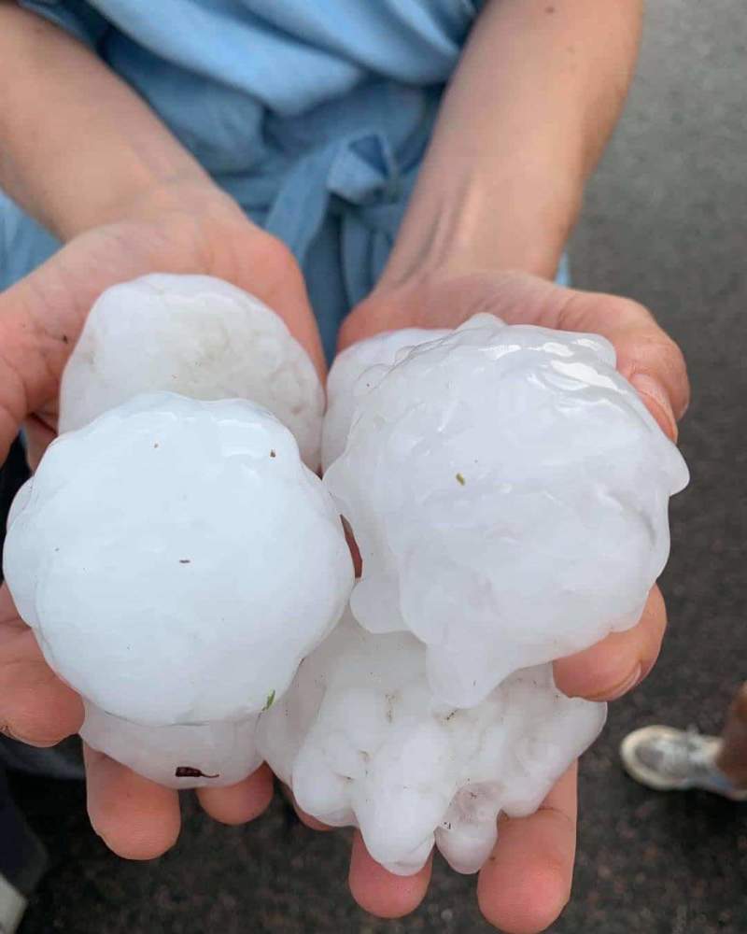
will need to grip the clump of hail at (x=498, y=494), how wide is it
The clump of hail at (x=498, y=494): about 80 mm.
